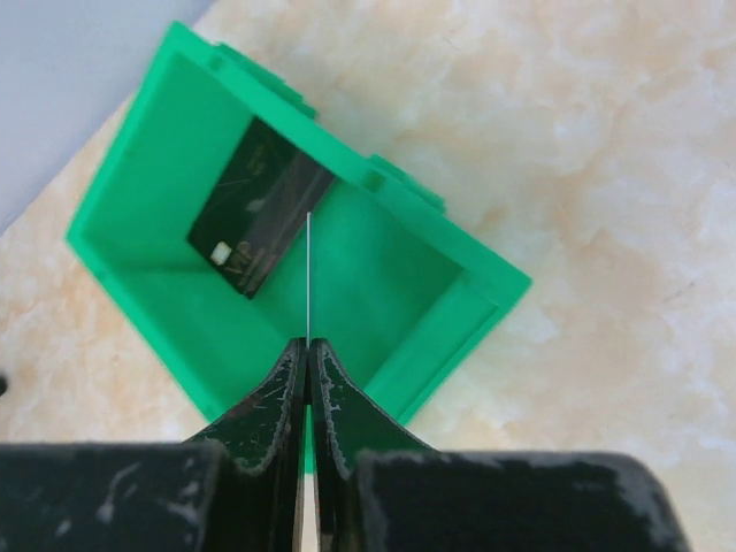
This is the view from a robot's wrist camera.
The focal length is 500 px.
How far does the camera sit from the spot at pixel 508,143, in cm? 22.9
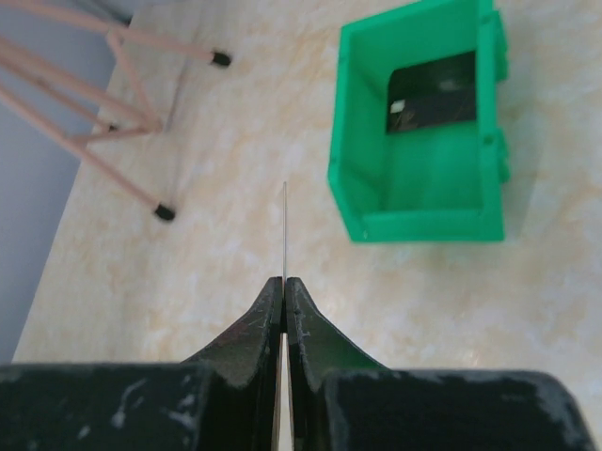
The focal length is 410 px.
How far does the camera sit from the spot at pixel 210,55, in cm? 52.2
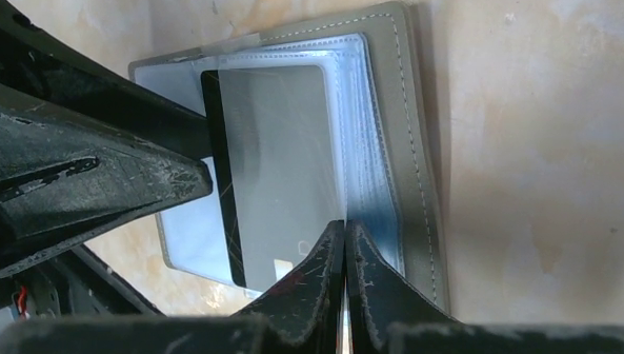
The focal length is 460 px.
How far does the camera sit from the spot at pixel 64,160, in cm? 15.1
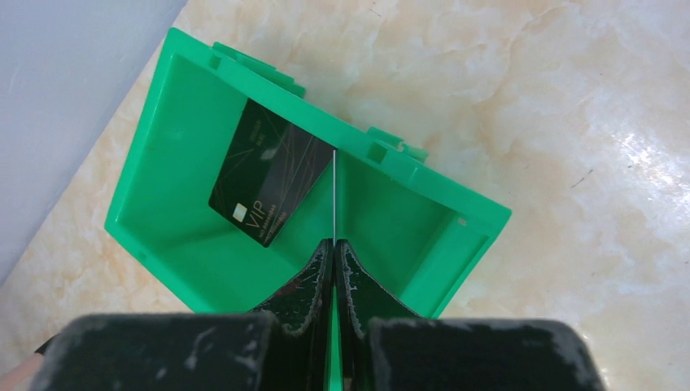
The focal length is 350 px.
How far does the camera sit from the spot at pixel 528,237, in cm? 18.5
